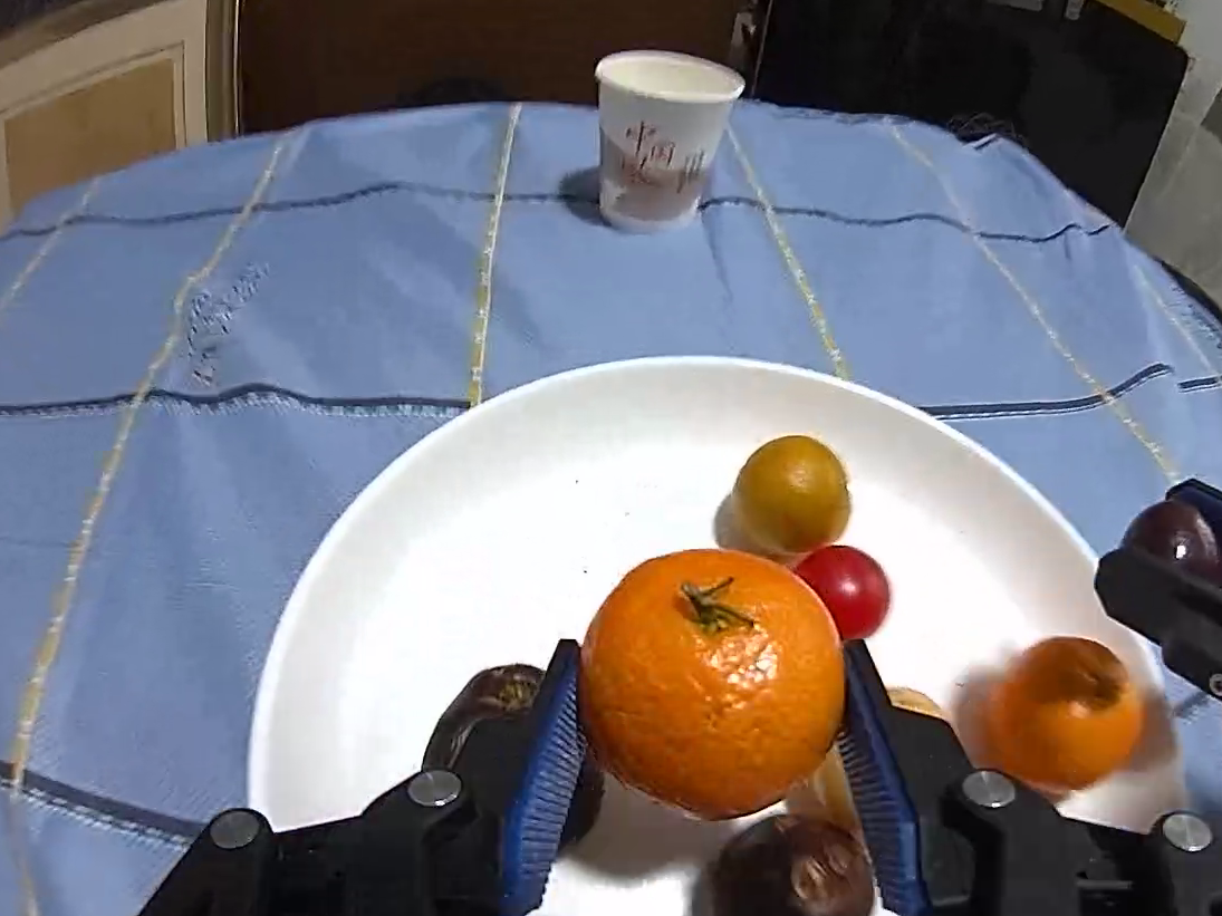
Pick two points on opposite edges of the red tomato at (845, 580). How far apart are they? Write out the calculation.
Physical size ≈ 2.8 cm
Edge pixels: (822, 548), (879, 626)
Size in the image = √((879 − 822)² + (626 − 548)²) = 97 px
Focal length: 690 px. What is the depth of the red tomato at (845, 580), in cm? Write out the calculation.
Depth = focal length × physical size / size in the image = 690 × 2.8 / 97 = 19.9 cm
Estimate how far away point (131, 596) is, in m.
0.166
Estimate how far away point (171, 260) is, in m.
0.267
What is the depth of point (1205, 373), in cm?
37.5
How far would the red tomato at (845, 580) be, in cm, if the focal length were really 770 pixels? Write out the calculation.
Depth = focal length × physical size / size in the image = 770 × 2.8 / 97 = 22.2 cm
